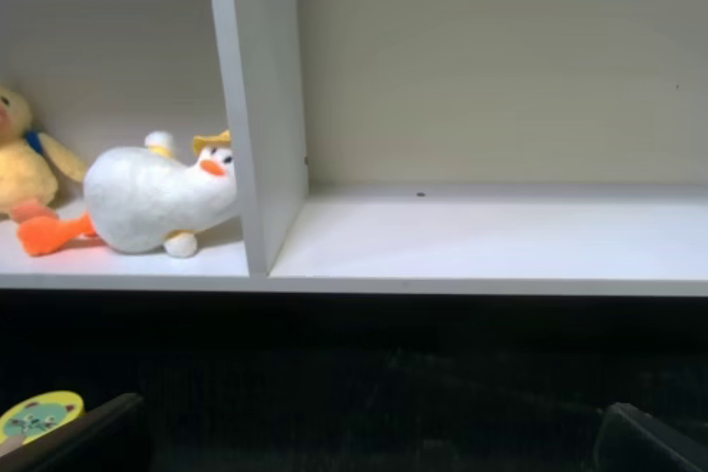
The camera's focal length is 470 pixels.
the yellow plush duck near x=12, y=184 distance along gripper axis (cm): 30
the white plush duck near x=155, y=200 forward distance from tips along the gripper's axis (cm): 23
